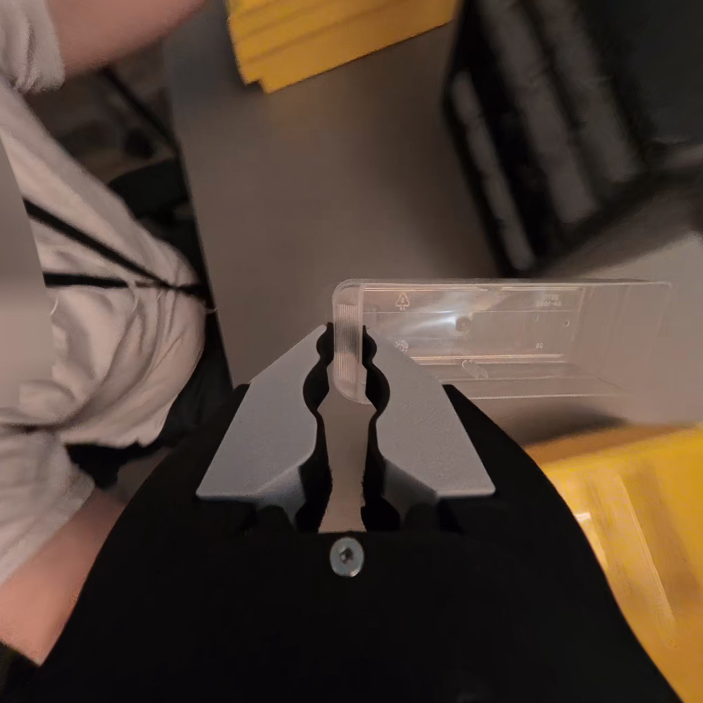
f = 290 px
(1) Which one is more in the foreground, the point at x=278, y=220 or the point at x=139, y=211?
Solution: point at x=278, y=220
(2) Which one is more in the foreground, the point at x=463, y=62 or the point at x=253, y=108?
Solution: point at x=463, y=62
(3) Which one is more in the foreground, the point at x=338, y=136 or the point at x=517, y=426?
Solution: point at x=517, y=426
(4) Depth estimate for the point at x=386, y=165, please. Give it in centimeters. Just the number.
Solution: 38.9
(5) How far apart are the point at x=338, y=136 and the point at x=463, y=62 in real space, point to point? Give it in centimeters. Just the number.
Solution: 16.4
